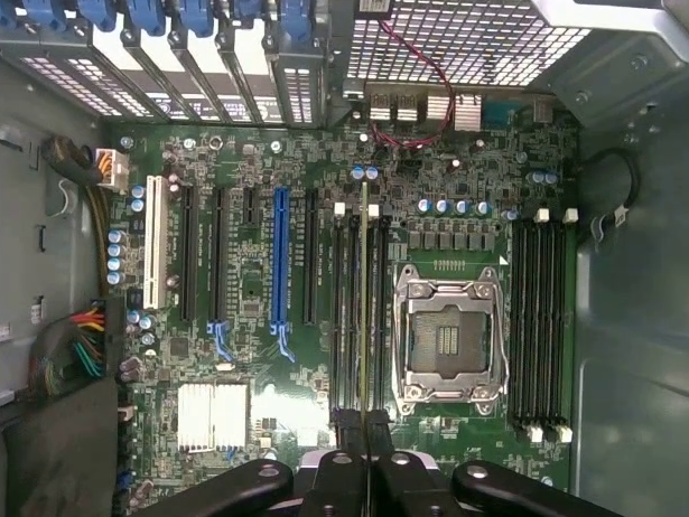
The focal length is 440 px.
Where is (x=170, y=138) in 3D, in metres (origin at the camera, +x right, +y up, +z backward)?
(-0.117, 0.081, -0.296)

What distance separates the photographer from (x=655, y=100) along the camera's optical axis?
0.215 meters

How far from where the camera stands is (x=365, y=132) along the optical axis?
30.2cm

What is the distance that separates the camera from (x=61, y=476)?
0.695 feet

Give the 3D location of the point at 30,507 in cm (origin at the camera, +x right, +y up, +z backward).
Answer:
(-13.9, -11.0, -19.1)

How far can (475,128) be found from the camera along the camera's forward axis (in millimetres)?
277

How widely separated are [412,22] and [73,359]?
255mm

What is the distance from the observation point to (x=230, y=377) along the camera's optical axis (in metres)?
0.296

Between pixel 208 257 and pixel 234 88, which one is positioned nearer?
pixel 234 88

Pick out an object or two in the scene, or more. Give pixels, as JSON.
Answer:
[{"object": "ram", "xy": [364, 311]}]

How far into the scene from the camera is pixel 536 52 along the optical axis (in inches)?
8.87

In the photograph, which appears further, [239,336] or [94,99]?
[239,336]

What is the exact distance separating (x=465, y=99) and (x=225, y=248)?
0.600 ft

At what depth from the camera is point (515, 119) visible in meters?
0.306

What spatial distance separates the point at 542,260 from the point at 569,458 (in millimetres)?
143

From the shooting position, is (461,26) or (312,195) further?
(312,195)

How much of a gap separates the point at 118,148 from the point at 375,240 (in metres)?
0.184

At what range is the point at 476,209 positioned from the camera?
11.93 inches
